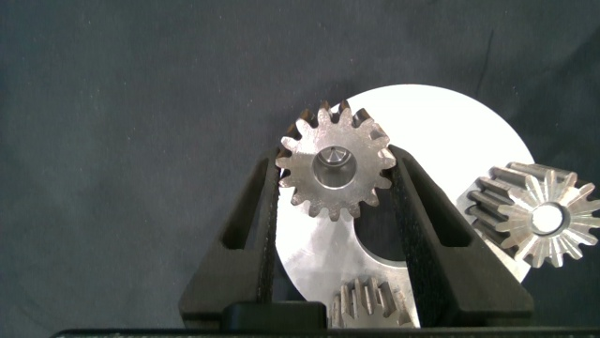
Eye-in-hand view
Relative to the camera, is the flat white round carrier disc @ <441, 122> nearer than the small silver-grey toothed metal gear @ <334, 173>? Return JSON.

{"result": false}

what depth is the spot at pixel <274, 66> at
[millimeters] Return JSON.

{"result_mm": 156}

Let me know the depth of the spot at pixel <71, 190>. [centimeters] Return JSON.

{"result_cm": 17.7}

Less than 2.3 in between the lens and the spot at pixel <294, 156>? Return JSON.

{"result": false}

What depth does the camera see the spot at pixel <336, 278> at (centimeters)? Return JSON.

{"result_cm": 16.3}

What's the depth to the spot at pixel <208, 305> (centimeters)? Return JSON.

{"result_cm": 6.4}

